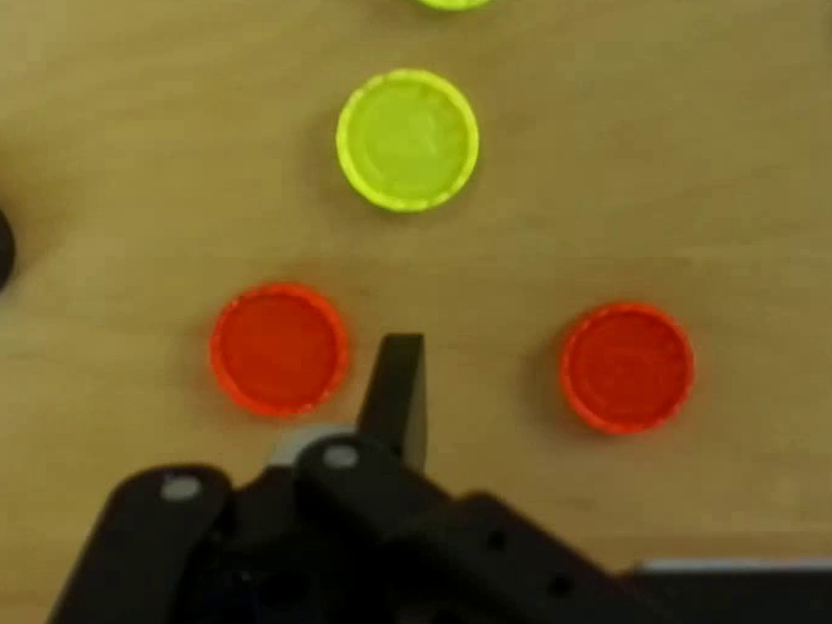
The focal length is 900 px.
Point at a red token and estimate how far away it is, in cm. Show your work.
Location: (624, 352)
Endpoints: (560, 368), (693, 368)
Size in the image = 693 − 560 = 133 px
True size ≈ 3.2 cm
Depth = focal length × true size ÷ size in the image = 900 × 3.2 ÷ 133 = 21.7 cm
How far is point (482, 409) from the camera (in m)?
0.220
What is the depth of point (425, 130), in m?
0.207
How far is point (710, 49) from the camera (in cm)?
21.0
